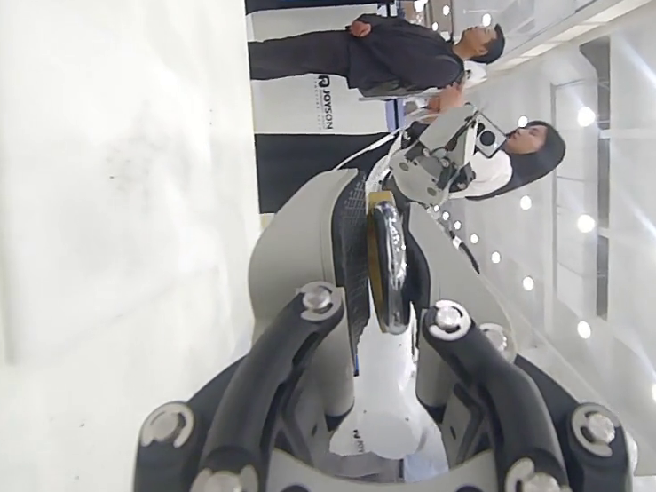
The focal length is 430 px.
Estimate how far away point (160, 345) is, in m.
0.35
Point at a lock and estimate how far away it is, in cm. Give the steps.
Pixel: (384, 266)
Endpoints: (381, 192), (393, 334)
Apparent size = √((393 − 381)² + (334 − 192)²) = 143 px
Actual size ≈ 4.1 cm
Distance = focal length × actual size ÷ apparent size = 430 × 4.1 ÷ 143 = 12.3 cm
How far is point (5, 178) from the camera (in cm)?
20.3
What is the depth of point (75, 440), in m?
0.24
